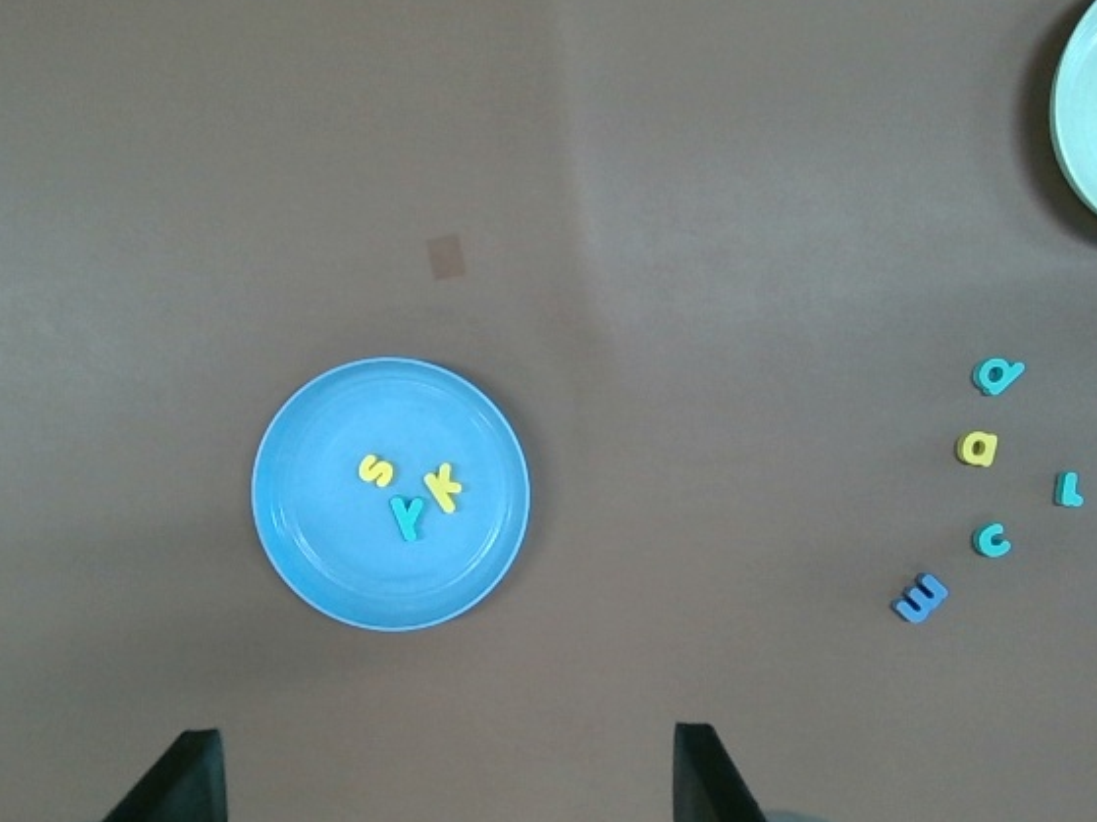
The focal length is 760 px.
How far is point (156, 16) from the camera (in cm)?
52.7
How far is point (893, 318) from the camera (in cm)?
55.7
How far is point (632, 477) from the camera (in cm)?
56.7
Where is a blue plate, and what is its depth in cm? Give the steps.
Position in the image: (309, 544)
Edges: (250, 494), (530, 494)
Apparent size = 530 - 250 = 280 px
True size ≈ 20.0 cm
Depth = focal length × true size / apparent size = 760 × 20.0 / 280 = 54.3 cm
